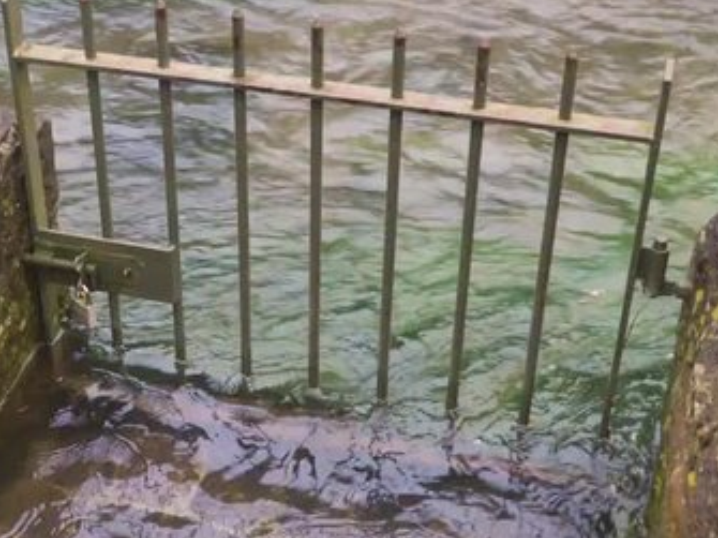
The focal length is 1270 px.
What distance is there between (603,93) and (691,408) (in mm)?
3929

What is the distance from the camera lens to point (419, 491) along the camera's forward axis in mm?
3951

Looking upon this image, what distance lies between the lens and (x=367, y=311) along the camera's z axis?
16.2 ft

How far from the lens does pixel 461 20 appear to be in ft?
24.9

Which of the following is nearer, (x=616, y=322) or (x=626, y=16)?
(x=616, y=322)

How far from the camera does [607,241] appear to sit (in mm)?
5606

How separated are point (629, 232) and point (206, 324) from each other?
6.54 ft

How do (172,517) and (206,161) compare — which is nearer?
(172,517)

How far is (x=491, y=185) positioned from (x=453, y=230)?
500 mm

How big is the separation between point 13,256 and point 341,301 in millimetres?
1465

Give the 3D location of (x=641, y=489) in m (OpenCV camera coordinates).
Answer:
(0.86, 0.68, 4.01)

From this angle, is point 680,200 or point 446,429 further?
point 680,200

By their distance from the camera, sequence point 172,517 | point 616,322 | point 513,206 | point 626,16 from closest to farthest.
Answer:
1. point 172,517
2. point 616,322
3. point 513,206
4. point 626,16

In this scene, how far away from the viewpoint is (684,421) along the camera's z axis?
3.21m

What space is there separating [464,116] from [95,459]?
1.58m

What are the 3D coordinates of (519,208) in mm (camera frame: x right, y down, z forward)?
(723, -272, 5832)

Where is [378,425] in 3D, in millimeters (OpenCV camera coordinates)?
(62, 514, 4216)

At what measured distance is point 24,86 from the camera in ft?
12.4

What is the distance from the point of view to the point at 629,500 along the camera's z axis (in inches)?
156

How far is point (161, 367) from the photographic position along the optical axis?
14.4 feet

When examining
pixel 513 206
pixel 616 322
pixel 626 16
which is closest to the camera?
pixel 616 322

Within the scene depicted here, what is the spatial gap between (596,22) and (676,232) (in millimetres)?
2378

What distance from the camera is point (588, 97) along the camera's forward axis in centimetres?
677
